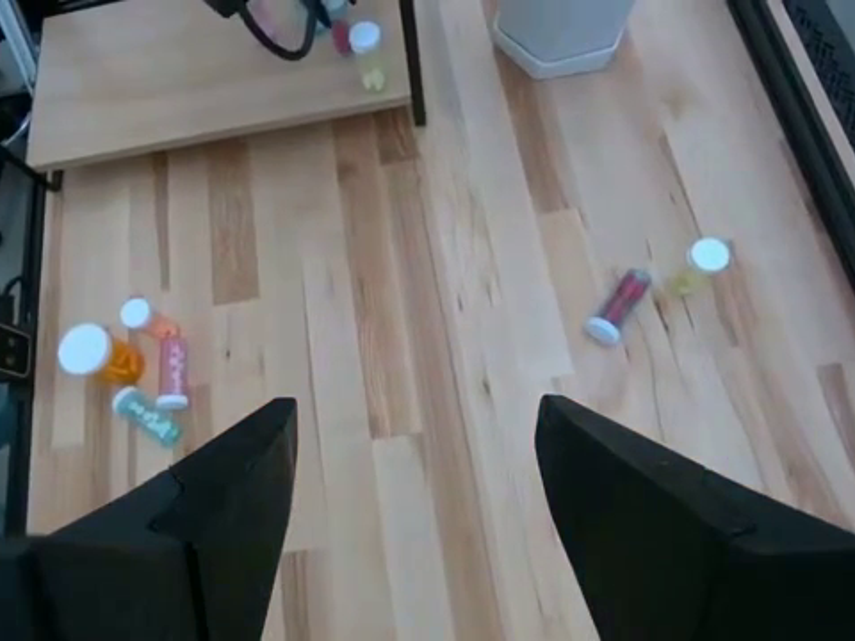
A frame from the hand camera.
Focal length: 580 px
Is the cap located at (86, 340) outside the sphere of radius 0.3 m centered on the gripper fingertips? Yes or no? yes
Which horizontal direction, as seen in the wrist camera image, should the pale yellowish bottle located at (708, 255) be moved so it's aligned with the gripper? left
